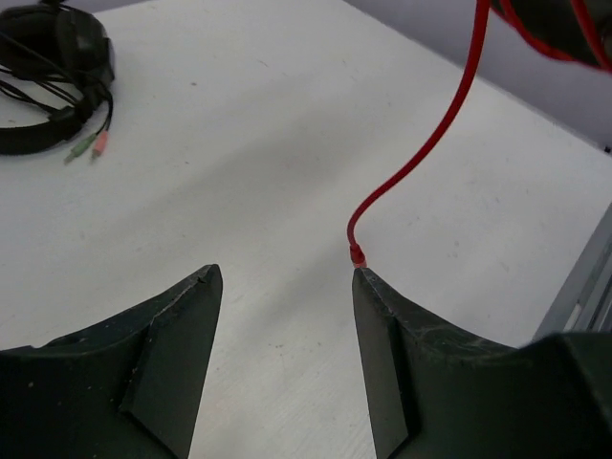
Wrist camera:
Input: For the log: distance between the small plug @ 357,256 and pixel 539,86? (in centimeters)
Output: 50.1 cm.
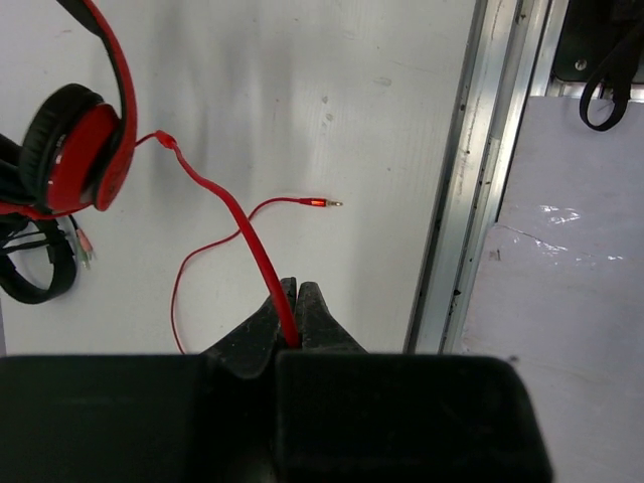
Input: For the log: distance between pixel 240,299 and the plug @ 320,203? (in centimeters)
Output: 14.5 cm.
